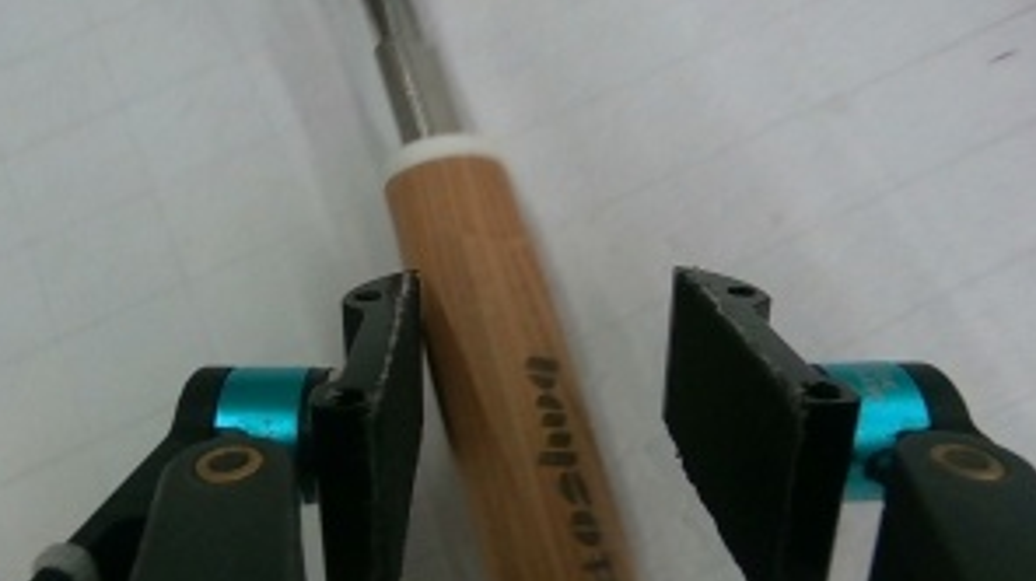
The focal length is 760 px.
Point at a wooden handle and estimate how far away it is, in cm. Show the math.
Pixel: (554, 544)
Edges: (461, 466), (589, 430)
Apparent size = sqrt((589 - 461)^2 + (466 - 430)^2) = 133 px
Real size: about 1.5 cm
Distance from the camera = focal length * real size / apparent size = 760 * 1.5 / 133 = 8.6 cm
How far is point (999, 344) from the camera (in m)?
0.120
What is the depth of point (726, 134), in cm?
13.4
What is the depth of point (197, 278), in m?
0.131
